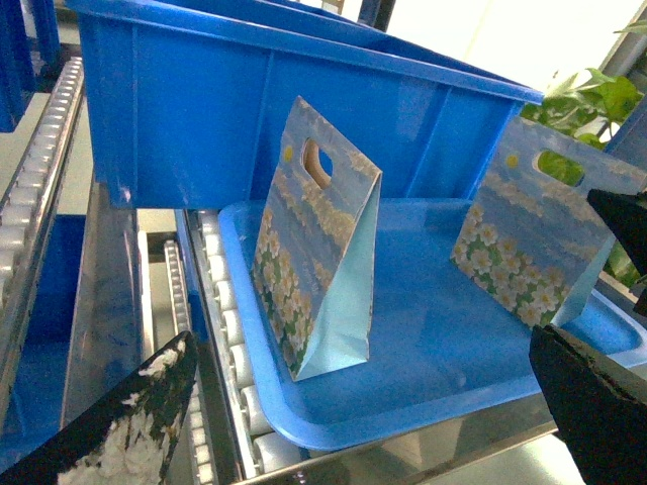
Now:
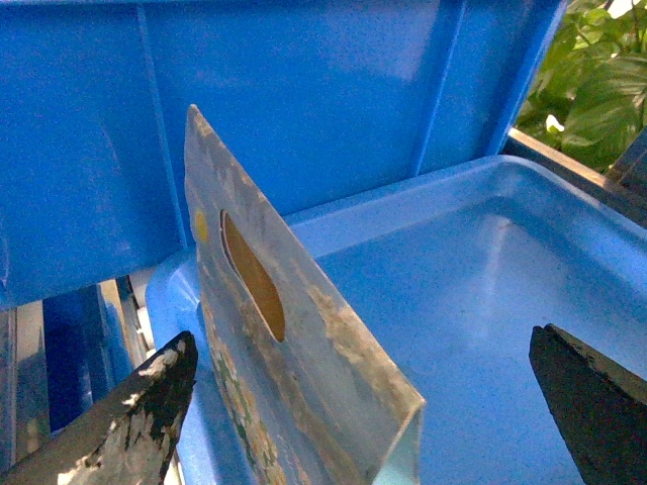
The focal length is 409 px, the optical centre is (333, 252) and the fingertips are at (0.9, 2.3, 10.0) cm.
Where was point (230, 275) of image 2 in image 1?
[302, 171]
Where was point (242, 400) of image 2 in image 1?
[276, 269]
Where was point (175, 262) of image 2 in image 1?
[238, 206]
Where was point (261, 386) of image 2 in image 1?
[299, 239]
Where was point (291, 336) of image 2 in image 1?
[334, 178]
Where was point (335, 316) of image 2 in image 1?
[356, 157]
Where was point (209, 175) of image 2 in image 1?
[303, 125]
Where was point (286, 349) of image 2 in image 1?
[329, 188]
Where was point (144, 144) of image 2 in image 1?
[246, 131]
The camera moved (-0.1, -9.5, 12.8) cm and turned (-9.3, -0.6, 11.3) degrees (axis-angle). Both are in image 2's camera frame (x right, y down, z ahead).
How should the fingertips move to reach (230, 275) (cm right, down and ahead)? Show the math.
Match in image 1: (302, 171)
Lens distortion: small
Without the rotation = (302, 171) rotated by (9.3, 0.6, -11.3) degrees = (282, 107)
Shift in y = 107 - 275 = -168 px
Pixels from centre = 107 - 252 = -145 px
Depth = (focal length * move down - pixels from centre * move ahead) / shift = (409 * (-9.5) - (-145) * 12.8) / (-168) = (-3885.5 - (-1856)) / (-168) = -2029.5 / (-168) = 12.1 cm
Right of the camera = (x - centre x) * depth / focal length = (230 - 333) * 12.1 / 409 = -3.0 cm
Down from the camera = (y - centre y) * depth / focal length = (275 - 252) * 12.1 / 409 = 0.7 cm
From the fingertips = (right, down, depth) - fingertips = (-3.0, 0.7, 12.1) - (0.9, 2.3, 10.0) = (-3.9, -1.6, 2.1) cm
If I closed now, would that point be between the fingertips? no
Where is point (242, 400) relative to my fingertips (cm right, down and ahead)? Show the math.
Match in image 1: (276, 269)
Lens distortion: small
Without the rotation = (276, 269) rotated by (9.3, 0.6, -11.3) degrees = (278, 213)
Shift in y = 213 - 400 = -187 px
Pixels from centre = 213 - 252 = -39 px
Depth = (focal length * move down - pixels from centre * move ahead) / shift = (409 * (-9.5) - (-39) * 12.8) / (-187) = (-3885.5 - (-499.2)) / (-187) = -3386.3 / (-187) = 18.1 cm
Right of the camera = (x - centre x) * depth / focal length = (242 - 333) * 18.1 / 409 = -4.0 cm
Down from the camera = (y - centre y) * depth / focal length = (400 - 252) * 18.1 / 409 = 6.5 cm
From the fingertips = (right, down, depth) - fingertips = (-4.0, 6.5, 18.1) - (0.9, 2.3, 10.0) = (-4.9, 4.2, 8.1) cm
If I closed now, would that point be between the fingertips? no
